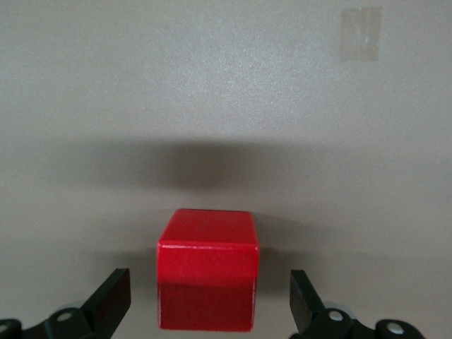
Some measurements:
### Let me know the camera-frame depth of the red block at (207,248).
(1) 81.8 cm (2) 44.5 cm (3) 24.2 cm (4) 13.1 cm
(4) 13.1 cm

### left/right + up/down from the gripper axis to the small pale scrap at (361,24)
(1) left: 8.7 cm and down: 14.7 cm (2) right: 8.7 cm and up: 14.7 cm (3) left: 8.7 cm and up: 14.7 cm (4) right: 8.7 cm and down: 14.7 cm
(2) right: 8.7 cm and up: 14.7 cm

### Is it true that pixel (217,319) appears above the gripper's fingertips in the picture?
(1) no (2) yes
(1) no

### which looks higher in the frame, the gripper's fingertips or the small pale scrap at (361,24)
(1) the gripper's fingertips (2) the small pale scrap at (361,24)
(2) the small pale scrap at (361,24)

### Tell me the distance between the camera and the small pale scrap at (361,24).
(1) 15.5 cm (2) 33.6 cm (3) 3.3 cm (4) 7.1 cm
(1) 15.5 cm

